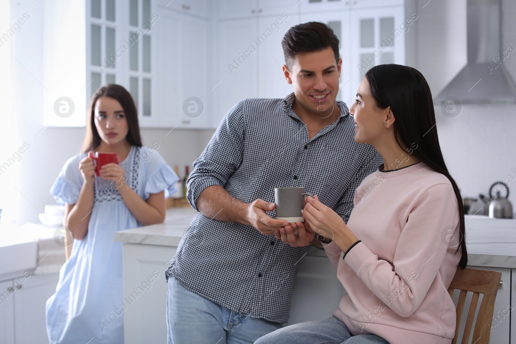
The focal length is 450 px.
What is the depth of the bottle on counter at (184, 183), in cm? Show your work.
Endpoints: (188, 165), (183, 198)
True size ≈ 28.1 cm
Size in the image = √((188 − 183)² + (198 − 165)²) = 33 px
Depth = focal length × true size / size in the image = 450 × 28.1 / 33 = 383.2 cm
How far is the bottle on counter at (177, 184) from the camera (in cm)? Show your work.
Endpoints: (178, 166), (175, 198)
True size ≈ 26.7 cm
Size in the image = √((178 − 175)² + (198 − 166)²) = 32 px
Depth = focal length × true size / size in the image = 450 × 26.7 / 32 = 375.5 cm
